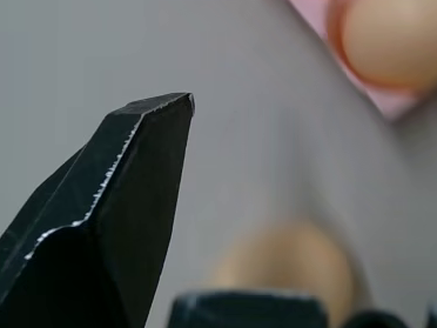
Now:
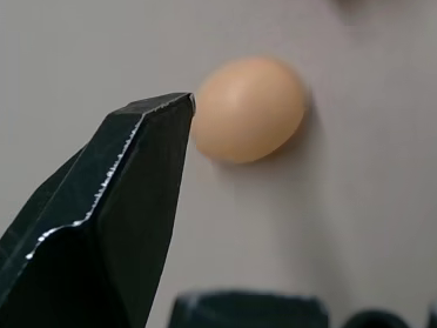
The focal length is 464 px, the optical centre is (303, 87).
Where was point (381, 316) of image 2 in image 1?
on the gripper
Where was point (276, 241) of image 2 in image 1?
out of view
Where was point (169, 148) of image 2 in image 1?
on the gripper
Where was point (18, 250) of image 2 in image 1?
on the gripper
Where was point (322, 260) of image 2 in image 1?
out of view
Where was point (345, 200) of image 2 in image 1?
out of view
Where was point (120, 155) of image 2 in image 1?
on the gripper
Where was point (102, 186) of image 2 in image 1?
on the gripper
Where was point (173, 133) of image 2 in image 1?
on the gripper
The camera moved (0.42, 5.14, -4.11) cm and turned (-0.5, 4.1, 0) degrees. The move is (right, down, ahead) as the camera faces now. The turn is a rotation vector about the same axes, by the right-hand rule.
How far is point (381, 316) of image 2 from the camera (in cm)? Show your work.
Match in image 1: it moves with the camera, so can't triangulate
Depth by eye ≈ 6.0 cm
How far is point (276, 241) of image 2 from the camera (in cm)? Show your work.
Match in image 1: out of view, so can't triangulate
Depth by eye ≈ 17.0 cm
